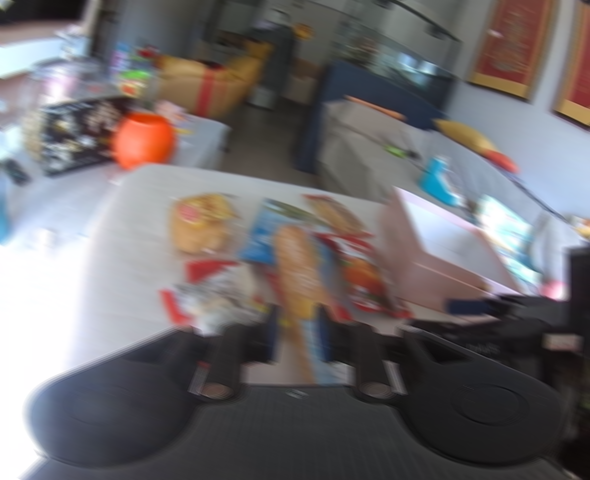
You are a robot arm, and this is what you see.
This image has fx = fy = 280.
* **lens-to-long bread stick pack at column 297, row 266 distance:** 8.8 inches.
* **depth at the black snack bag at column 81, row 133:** 17.8 inches.
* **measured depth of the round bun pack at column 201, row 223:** 9.7 inches.
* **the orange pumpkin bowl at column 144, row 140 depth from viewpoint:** 19.3 inches.
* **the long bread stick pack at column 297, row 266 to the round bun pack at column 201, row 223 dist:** 3.9 inches.
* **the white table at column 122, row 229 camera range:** 9.7 inches.
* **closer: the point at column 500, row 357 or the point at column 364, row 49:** The point at column 500, row 357.
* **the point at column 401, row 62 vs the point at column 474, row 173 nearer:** The point at column 474, row 173.
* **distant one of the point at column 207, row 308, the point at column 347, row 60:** The point at column 347, row 60.
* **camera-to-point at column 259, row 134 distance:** 100.0 inches.
